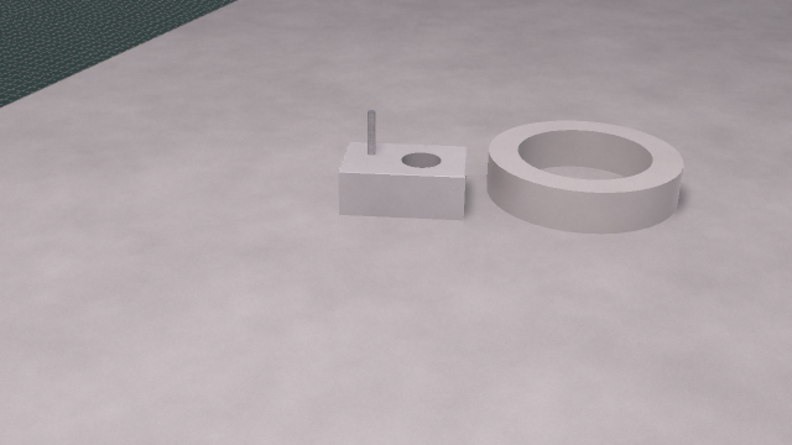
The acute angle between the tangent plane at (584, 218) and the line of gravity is 0°.
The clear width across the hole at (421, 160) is 22 mm.
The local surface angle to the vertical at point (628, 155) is 0°.
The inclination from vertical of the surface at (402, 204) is 0°.
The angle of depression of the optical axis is 26°.
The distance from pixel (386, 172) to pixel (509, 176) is 67 mm.
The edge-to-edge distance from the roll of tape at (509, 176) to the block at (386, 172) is 13 mm.
